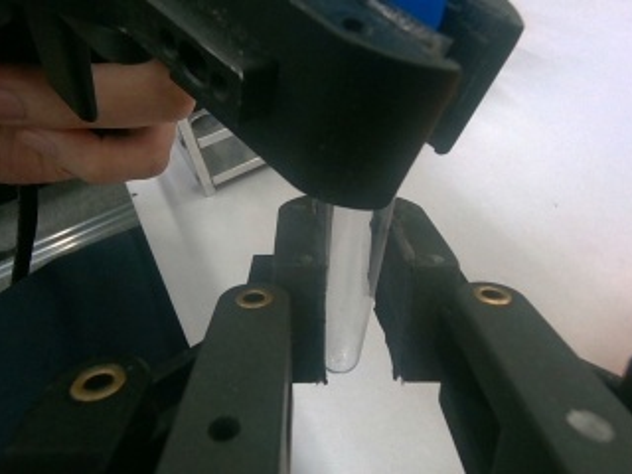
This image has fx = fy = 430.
Given 20 centimetres, is point (561,149) nearer the camera than that?
no

Given 10 centimetres, is point (97,168) nearer the camera than that?
no

Given 60 centimetres, is point (91,194) nearer the camera than that?
no

Given 50 centimetres, is point (198,121) nearer the camera than that?
yes

Given 7.4 centimetres, is point (58,451) nearer the camera than that?
yes

Given 10 centimetres, is point (488,212) nearer the camera than that?
no

Need depth of point (157,232) from the camera. I need it in centimetres.
approx. 26.8 centimetres

